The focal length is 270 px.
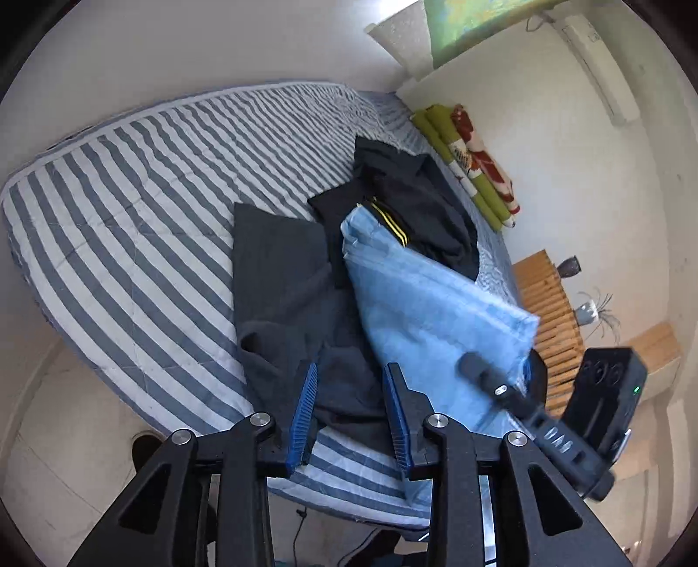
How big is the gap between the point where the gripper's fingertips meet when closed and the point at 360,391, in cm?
10.3

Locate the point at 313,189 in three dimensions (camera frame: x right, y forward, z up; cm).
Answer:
(-5.1, 35.6, 15.1)

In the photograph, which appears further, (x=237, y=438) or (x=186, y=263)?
(x=186, y=263)

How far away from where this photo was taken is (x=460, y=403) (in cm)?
16.7

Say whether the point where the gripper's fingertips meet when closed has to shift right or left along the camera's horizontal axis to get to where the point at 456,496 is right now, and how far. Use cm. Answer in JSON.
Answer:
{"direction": "right", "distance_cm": 2.5}

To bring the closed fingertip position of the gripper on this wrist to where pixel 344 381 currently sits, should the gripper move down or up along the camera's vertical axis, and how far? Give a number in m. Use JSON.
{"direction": "down", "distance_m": 0.037}

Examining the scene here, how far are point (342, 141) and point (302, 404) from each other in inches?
21.25

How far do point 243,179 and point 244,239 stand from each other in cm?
9.1

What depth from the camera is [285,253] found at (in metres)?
0.258

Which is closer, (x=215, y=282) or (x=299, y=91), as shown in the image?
(x=215, y=282)

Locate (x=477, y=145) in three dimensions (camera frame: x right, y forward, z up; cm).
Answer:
(83.4, 141.7, 99.2)

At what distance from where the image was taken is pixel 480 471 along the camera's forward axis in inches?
2.47

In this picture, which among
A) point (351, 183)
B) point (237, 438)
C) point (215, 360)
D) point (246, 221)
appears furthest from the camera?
point (351, 183)

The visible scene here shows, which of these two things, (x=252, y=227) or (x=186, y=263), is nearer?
(x=186, y=263)

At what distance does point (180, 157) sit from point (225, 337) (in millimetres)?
198

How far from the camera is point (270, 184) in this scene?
0.296 m

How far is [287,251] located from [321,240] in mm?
47

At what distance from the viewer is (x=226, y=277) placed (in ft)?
0.693

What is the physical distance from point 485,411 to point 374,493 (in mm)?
143

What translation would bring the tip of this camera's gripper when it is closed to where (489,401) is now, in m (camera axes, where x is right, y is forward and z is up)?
(0.094, 0.024, -0.036)

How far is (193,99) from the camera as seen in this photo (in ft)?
0.824

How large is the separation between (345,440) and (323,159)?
40.6 centimetres

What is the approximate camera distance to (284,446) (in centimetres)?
6.8

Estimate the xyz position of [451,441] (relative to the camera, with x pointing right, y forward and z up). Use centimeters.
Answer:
(2.9, 6.5, -4.2)

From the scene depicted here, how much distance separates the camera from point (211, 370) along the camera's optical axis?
17.2 centimetres

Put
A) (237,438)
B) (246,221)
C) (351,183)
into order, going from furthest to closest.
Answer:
1. (351,183)
2. (246,221)
3. (237,438)

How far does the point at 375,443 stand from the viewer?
0.219 m
